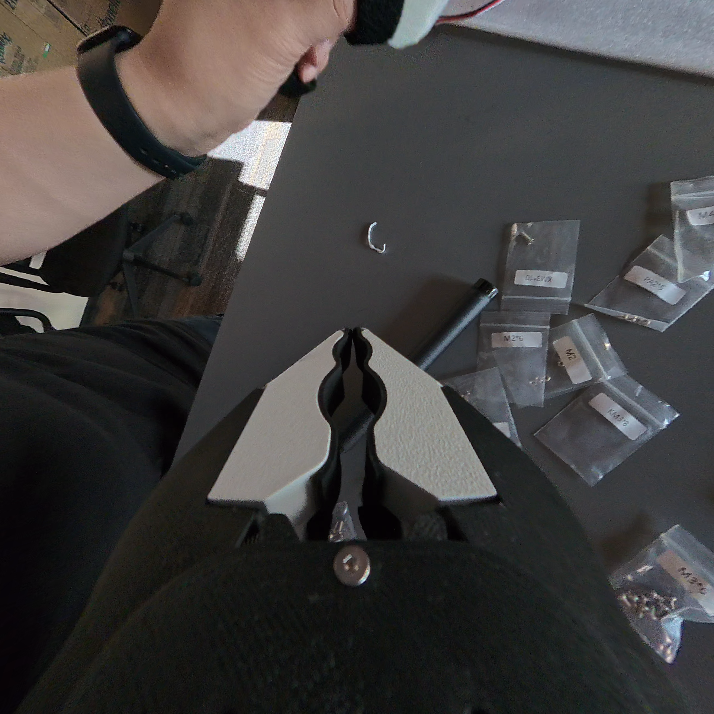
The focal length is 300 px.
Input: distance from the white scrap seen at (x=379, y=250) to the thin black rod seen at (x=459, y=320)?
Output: 8.8 cm.
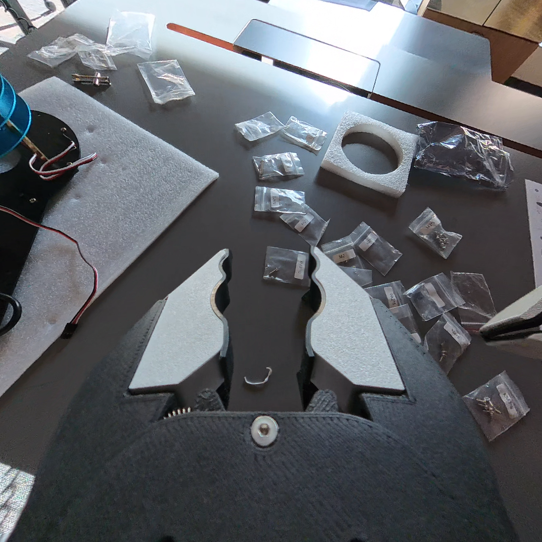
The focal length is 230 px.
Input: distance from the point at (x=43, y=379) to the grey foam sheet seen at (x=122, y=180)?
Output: 21.5 cm.
